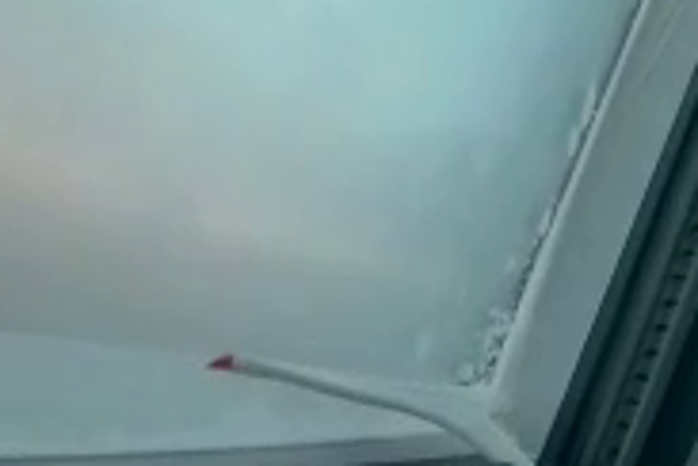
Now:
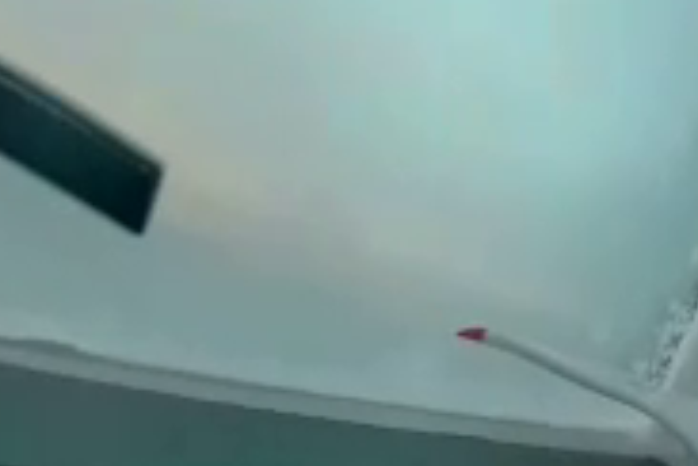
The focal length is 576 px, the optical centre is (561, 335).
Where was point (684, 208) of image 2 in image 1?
[493, 222]
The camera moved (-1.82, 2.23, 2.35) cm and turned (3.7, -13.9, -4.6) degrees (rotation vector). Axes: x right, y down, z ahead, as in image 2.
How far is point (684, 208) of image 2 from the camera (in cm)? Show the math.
Same point in image 1: (493, 222)
Lens distortion: small
Corrected for the turn = (493, 222) rotated by (-3.7, 13.9, 4.6) degrees = (641, 261)
Shift in y = 261 - 208 = 53 px
Pixels from centre = 261 - 335 = -74 px
Depth = (focal length · move down - pixels from centre · move ahead) / shift = (576 · 2.23 - (-74) · 2.35) / 53 = (1284.48 - (-173.9)) / 53 = 1458.38 / 53 = 27.5 cm
